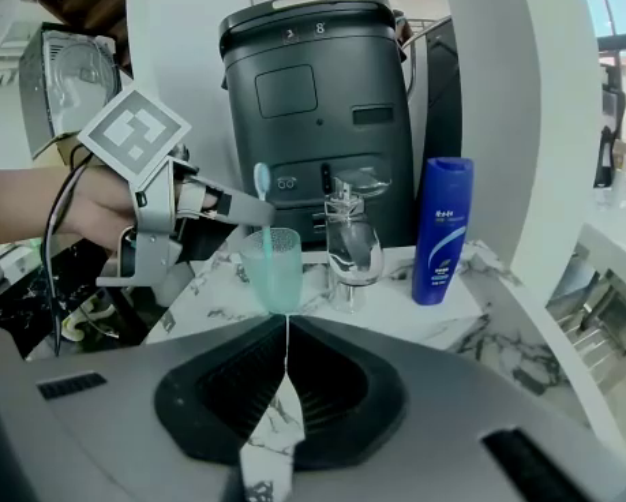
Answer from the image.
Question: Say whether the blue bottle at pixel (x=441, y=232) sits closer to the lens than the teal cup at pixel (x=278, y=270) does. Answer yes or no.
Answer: yes

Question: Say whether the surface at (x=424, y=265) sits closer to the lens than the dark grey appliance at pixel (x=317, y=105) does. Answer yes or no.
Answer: yes

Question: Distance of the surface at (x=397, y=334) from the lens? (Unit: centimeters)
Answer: 24.8 centimeters

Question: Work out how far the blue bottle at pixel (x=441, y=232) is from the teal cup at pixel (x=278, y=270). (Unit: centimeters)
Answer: 18.8 centimeters

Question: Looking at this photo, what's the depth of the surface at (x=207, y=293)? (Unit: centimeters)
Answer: 28.7 centimeters

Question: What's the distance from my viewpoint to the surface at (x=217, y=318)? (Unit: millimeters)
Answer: 278 millimeters

